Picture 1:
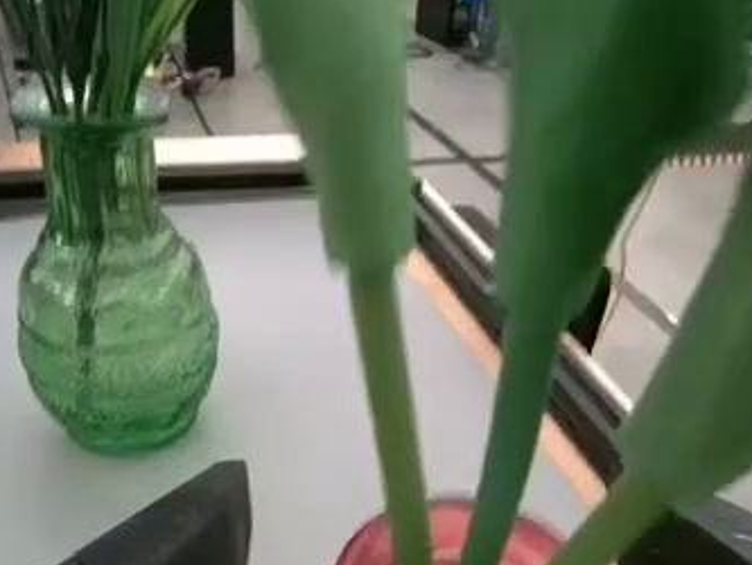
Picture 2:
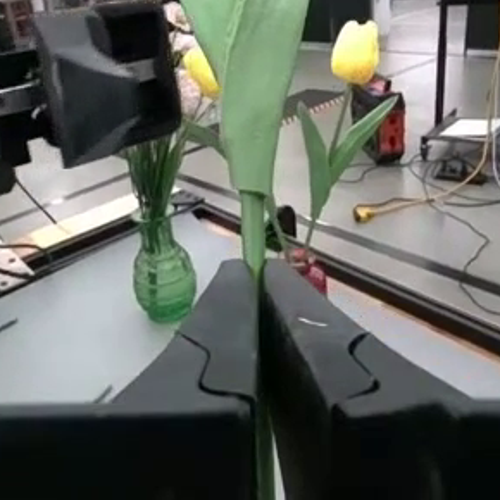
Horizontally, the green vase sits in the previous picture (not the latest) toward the left.
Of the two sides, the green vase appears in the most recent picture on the left.
